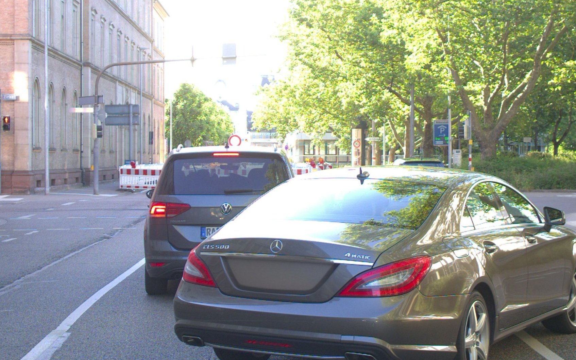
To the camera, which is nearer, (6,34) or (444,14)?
(6,34)

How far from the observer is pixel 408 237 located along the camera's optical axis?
22.8 ft

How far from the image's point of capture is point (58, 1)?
4830 cm

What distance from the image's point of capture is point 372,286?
6835mm

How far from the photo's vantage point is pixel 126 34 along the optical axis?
6650 centimetres

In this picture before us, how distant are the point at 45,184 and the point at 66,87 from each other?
21.4 ft

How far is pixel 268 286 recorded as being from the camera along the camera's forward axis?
6938 millimetres

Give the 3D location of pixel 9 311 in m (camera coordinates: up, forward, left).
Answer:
(-1.31, 11.69, 2.80)

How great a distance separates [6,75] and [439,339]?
3963 cm

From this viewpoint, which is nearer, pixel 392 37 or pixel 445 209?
pixel 445 209

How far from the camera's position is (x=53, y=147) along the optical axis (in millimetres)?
46861

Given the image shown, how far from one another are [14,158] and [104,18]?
16.6 m

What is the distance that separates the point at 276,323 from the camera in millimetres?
6821

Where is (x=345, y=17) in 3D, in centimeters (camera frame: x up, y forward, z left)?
(976, 7043, -352)

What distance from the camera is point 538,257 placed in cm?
839

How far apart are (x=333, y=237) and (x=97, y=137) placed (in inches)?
1995

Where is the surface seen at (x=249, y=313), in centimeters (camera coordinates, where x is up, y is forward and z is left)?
(-80, 701, 23)

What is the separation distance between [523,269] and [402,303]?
5.80ft

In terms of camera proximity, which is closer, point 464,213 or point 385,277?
point 385,277

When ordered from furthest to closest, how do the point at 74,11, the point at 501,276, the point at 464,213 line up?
the point at 74,11
the point at 501,276
the point at 464,213

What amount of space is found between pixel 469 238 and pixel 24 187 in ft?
125

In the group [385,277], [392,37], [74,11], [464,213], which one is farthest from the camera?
[392,37]

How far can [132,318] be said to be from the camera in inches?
445
